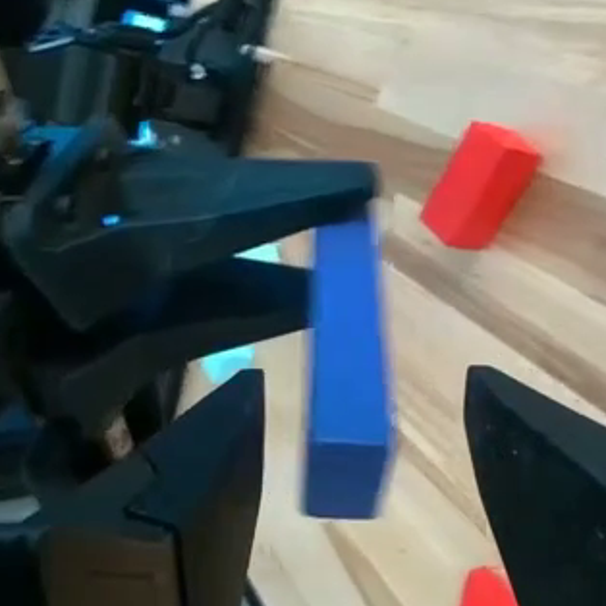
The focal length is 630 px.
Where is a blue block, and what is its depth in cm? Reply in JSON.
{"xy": [350, 440], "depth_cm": 10.9}
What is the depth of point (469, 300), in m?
0.348
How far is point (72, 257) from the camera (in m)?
0.147
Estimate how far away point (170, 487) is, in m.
0.065
